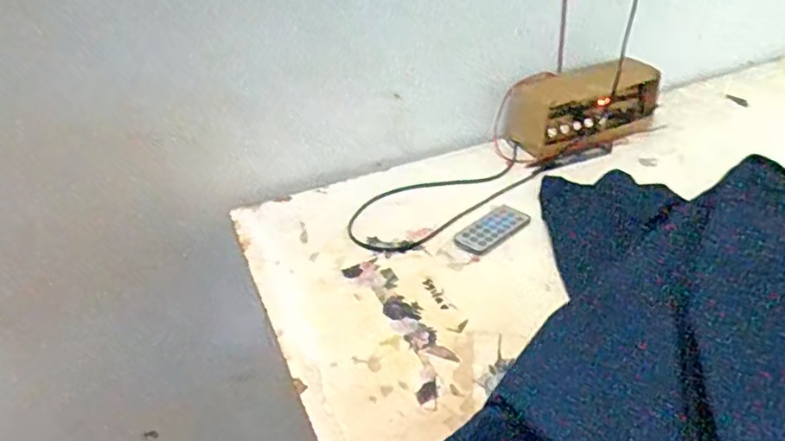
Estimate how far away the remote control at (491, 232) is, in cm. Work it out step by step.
Edges: (461, 249), (520, 211)
Real size parallel to the image plane ≈ 7.4 cm
Size in pixels = √((520 - 461)² + (249 - 211)²) = 70 px
Focal length ≈ 600 px
Depth = focal length × real size / size in pixels = 600 × 7.4 / 70 = 63.4 cm
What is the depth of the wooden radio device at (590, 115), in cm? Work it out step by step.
Edges: (499, 131), (660, 83)
Real size parallel to the image plane ≈ 21.8 cm
Size in pixels = √((660 - 499)² + (131 - 83)²) = 168 px
Depth = focal length × real size / size in pixels = 600 × 21.8 / 168 = 77.9 cm
